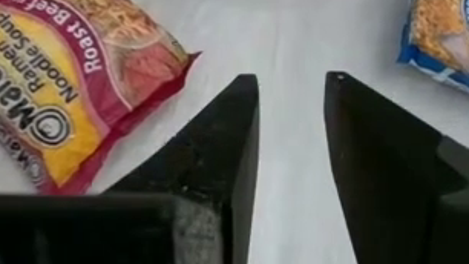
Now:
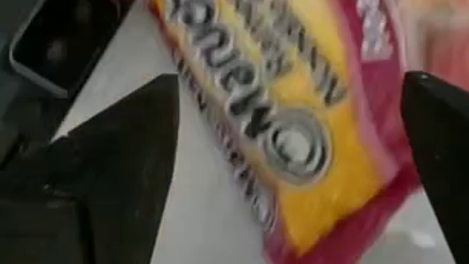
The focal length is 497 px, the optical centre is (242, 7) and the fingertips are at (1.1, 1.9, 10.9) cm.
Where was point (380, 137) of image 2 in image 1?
[98, 113]
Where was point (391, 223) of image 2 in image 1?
[107, 158]
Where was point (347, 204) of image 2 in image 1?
[83, 153]
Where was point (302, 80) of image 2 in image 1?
[51, 90]
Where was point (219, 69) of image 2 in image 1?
out of view
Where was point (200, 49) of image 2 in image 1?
out of view
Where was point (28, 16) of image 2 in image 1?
out of view
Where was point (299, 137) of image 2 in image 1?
[52, 122]
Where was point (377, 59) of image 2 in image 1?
[93, 71]
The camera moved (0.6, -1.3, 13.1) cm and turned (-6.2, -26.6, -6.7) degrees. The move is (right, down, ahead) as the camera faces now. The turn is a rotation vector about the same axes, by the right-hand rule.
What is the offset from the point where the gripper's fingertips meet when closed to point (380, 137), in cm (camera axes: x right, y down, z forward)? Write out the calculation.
In image 1: (98, 113)
Lens distortion: small
With the camera's turn undone = (98, 113) rotated by (6.2, 26.6, 6.7) degrees = (326, 52)
Shift in y = 52 − 137 = -85 px
Pixels from centre = 52 − 7 = 45 px
Depth = (focal length × move down − pixels from centre × move ahead) ÷ shift = (497 × (-1.3) − 45 × 13.1) ÷ (-85) = (-646.1 − 589.5) ÷ (-85) = -1235.6 ÷ (-85) = 14.5 cm
Right of the camera = (x − centre x) × depth ÷ focal length = (380 − 242) × 14.5 ÷ 497 = 4.0 cm
Down from the camera = (y − centre y) × depth ÷ focal length = (137 − 7) × 14.5 ÷ 497 = 3.8 cm
Offset = (right, down, depth) − fingertips = (4.0, 3.8, 14.5) − (1.1, 1.9, 10.9) = (2.9, 1.9, 3.6) cm
Between the fingers? no
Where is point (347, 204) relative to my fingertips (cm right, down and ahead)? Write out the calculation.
In image 1: (83, 153)
Lens distortion: small
With the camera's turn undone = (83, 153) rotated by (6.2, 26.6, 6.7) degrees = (308, 86)
Shift in y = 86 − 204 = -118 px
Pixels from centre = 86 − 7 = 79 px
Depth = (focal length × move down − pixels from centre × move ahead) ÷ shift = (497 × (-1.3) − 79 × 13.1) ÷ (-118) = (-646.1 − 1034.9) ÷ (-118) = -1681 ÷ (-118) = 14.2 cm
Right of the camera = (x − centre x) × depth ÷ focal length = (347 − 242) × 14.2 ÷ 497 = 3.0 cm
Down from the camera = (y − centre y) × depth ÷ focal length = (204 − 7) × 14.2 ÷ 497 = 5.6 cm
Offset = (right, down, depth) − fingertips = (3.0, 5.6, 14.2) − (1.1, 1.9, 10.9) = (1.9, 3.7, 3.3) cm
Between the fingers? no
